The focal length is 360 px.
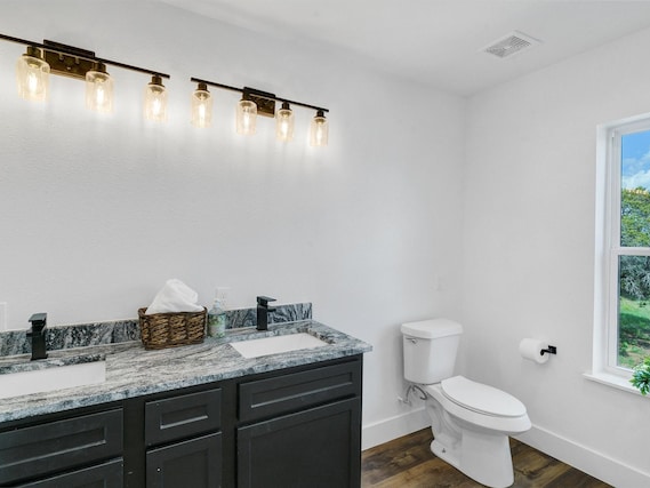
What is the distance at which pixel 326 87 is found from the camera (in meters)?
2.29

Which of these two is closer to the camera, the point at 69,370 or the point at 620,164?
the point at 69,370

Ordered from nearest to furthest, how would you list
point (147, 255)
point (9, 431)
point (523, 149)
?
1. point (9, 431)
2. point (147, 255)
3. point (523, 149)

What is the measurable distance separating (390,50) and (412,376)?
2.14 meters

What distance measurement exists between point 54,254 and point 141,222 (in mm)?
383

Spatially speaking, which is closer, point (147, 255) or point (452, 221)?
point (147, 255)

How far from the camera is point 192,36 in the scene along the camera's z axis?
6.07ft

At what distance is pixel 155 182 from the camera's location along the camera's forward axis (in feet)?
5.82

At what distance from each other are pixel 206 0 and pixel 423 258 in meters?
2.14

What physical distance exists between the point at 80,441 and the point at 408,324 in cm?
203

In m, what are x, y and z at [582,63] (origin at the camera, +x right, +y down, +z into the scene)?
(1.61, -1.13, 2.34)

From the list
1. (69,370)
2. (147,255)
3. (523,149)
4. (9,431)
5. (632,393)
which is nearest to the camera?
(9,431)

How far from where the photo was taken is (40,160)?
5.02ft

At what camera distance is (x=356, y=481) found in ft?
5.81

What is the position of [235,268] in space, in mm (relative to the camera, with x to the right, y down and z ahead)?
(-499, 134, 2001)

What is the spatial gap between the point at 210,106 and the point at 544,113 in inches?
86.9

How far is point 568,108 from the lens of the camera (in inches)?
94.9

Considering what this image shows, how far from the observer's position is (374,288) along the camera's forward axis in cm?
253

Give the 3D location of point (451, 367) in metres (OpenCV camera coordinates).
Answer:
(0.90, 0.88, 2.61)

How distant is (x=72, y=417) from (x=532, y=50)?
9.71 feet

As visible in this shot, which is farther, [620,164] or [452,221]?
[452,221]

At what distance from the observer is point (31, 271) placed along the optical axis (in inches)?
60.0

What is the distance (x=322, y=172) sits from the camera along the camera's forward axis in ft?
7.52
